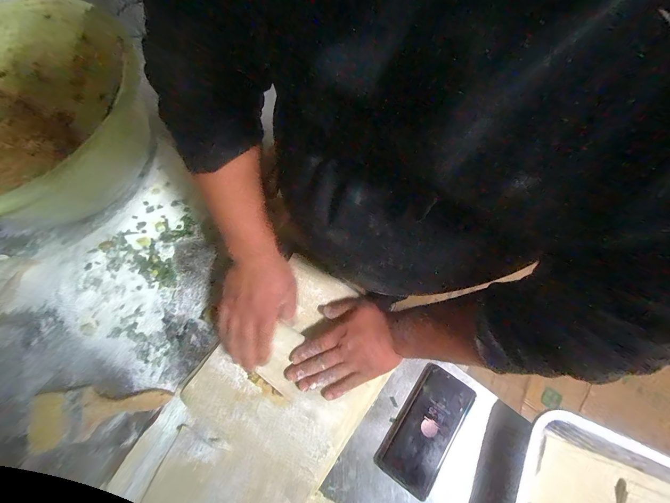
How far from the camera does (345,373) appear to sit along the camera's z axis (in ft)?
1.427

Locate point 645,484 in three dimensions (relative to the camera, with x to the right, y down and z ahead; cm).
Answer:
(40.4, 30.4, 40.2)

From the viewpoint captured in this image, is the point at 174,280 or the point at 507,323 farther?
the point at 174,280

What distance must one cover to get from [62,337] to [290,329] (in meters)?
0.380

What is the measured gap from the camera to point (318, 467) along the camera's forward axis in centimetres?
42.7

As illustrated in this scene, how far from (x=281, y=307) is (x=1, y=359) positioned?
0.463 meters

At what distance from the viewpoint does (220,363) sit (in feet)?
1.547

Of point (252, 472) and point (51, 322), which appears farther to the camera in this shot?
point (51, 322)

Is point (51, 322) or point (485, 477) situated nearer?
point (485, 477)

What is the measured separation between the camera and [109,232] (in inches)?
21.48

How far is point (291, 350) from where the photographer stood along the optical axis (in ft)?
1.518

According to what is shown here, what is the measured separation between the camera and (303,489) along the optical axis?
41.7cm

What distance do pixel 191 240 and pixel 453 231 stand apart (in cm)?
44.2

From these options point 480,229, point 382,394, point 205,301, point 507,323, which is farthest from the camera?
point 205,301

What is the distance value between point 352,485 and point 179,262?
44.2cm

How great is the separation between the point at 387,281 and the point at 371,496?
29.5 centimetres

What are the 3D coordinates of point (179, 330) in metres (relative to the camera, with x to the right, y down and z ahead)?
(-0.252, 0.128, 0.501)

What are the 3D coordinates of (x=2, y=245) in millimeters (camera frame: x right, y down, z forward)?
(-600, -11, 557)

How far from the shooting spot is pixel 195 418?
457 mm

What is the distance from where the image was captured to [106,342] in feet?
1.622

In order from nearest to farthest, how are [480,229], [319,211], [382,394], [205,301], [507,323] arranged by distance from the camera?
[507,323] < [480,229] < [319,211] < [382,394] < [205,301]

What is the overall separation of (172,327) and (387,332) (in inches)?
13.64

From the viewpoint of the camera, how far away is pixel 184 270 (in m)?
0.539
